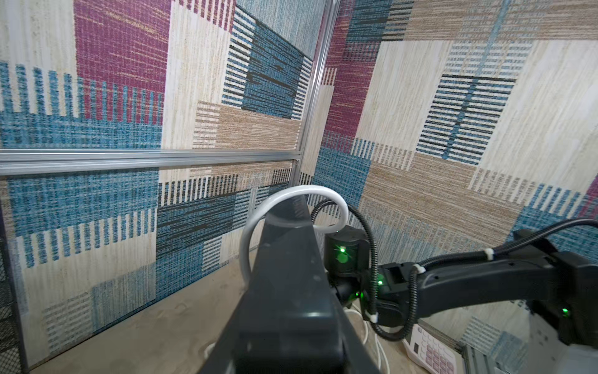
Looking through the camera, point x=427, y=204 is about 66.7 centimeters away.
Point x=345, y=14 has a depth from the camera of 74.0 centimeters.
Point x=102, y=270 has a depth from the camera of 43.7 centimeters.
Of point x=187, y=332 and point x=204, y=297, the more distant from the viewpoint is point x=204, y=297.
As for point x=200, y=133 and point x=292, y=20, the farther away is point x=292, y=20.
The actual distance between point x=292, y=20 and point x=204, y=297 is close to 81.7 centimeters.
